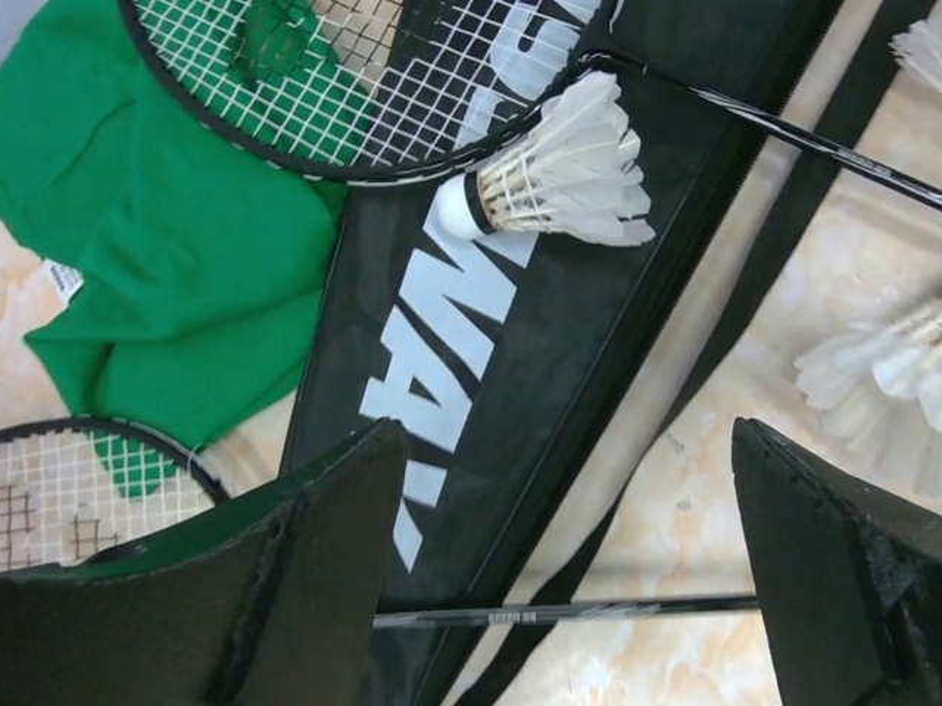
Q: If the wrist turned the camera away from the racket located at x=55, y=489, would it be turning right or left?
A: right
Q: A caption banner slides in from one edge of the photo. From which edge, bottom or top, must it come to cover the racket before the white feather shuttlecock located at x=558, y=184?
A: bottom
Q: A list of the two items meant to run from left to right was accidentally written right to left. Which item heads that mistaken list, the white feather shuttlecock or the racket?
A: the white feather shuttlecock
